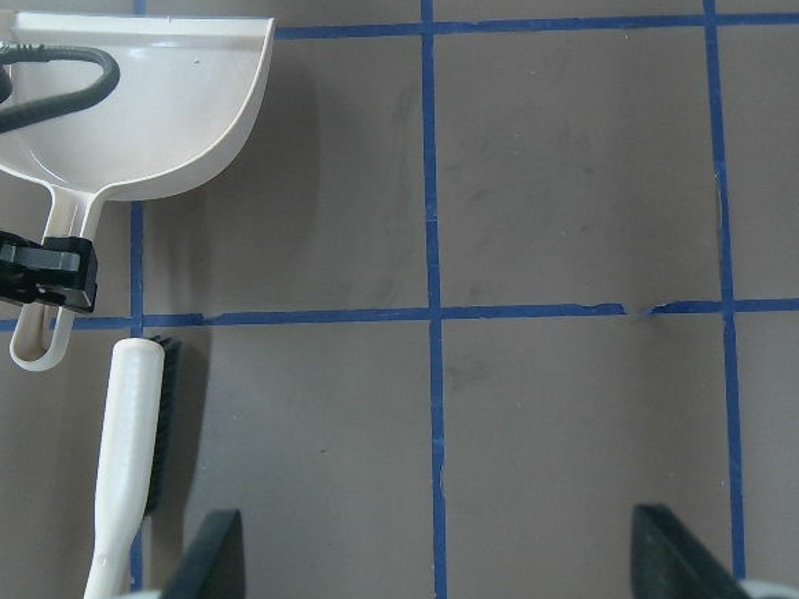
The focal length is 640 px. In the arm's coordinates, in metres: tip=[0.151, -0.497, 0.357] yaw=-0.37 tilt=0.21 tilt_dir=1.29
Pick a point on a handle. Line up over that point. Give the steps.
Handle: at (36, 349)
Going straight down, the gripper lands at: (413, 412)
Offset right in the image ≈ -0.250 m
Offset up in the image ≈ 0.053 m
Image right, in the arm's axes = (cos(yaw), sin(yaw)) = (cos(-0.37), sin(-0.37)) = (0.932, -0.362)
Image up, in the arm's axes = (-sin(yaw), cos(yaw)) = (0.362, 0.932)
Move = offset right × image right + offset up × image up = -0.250 × (0.932, -0.362) + 0.053 × (0.362, 0.932) = (-0.214, 0.140) m
New position = tip + move = (0.151, -0.497) + (-0.214, 0.140) = (-0.063, -0.357) m
Distance to move = √((-0.214)² + 0.140²) = 0.256 m
Lined up before the move (within 0.02 m)? 0.256 ≥ 0.02, so no
